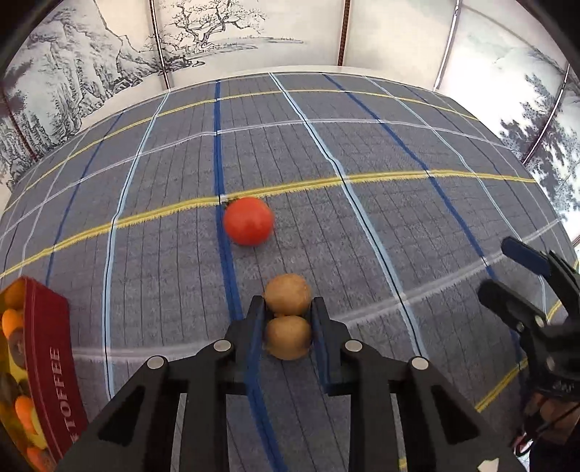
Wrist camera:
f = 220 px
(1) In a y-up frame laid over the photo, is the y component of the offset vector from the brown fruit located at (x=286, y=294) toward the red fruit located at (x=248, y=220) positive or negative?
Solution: positive
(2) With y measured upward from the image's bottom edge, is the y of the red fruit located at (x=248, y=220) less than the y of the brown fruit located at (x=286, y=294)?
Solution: no
